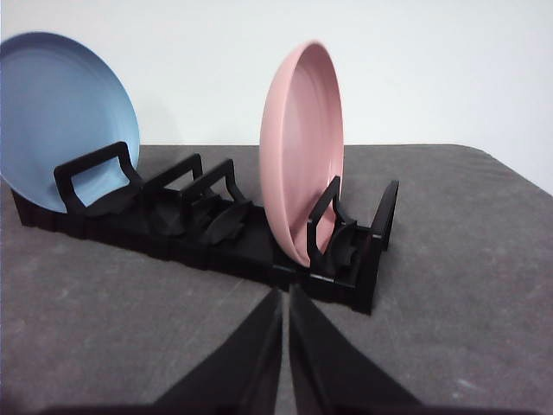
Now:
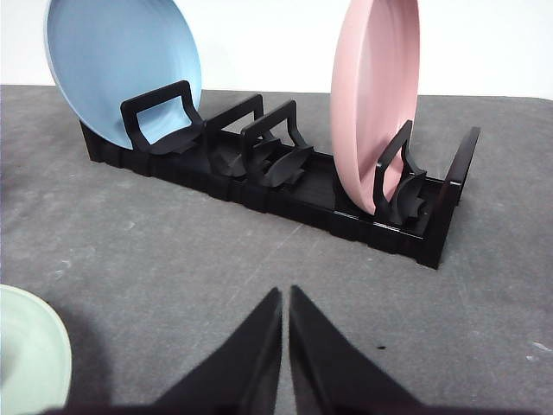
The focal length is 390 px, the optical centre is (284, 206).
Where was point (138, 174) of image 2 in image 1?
[73, 237]
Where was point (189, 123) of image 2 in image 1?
[127, 182]
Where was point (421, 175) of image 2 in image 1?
[351, 224]
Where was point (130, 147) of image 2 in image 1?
[64, 210]
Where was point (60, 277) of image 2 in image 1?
out of view
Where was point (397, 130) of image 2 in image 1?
[326, 185]
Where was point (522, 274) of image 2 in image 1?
[445, 314]
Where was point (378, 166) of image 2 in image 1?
[309, 222]
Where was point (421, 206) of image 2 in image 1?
[353, 254]
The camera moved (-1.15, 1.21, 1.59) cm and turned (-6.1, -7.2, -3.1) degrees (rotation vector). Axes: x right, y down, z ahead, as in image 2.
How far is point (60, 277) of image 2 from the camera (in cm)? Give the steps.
Same point in image 1: out of view, so can't triangulate
Estimated depth ≈ 30.1 cm
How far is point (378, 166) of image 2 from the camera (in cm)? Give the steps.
Same point in image 1: (309, 222)
Lens distortion: small
Corrected for the turn = (309, 222) rotated by (6.1, 7.2, 3.1) degrees = (359, 183)
Parallax in x = 359 − 378 = -19 px
Pixels from centre = 359 − 284 = 75 px
Depth = (focal length × move right − pixels from centre × move ahead) / parallax = (390 × (-1.15) − 75 × 1.59) / (-19) = (-448.5 − 119.25) / (-19) = -567.75 / (-19) = 29.9 cm
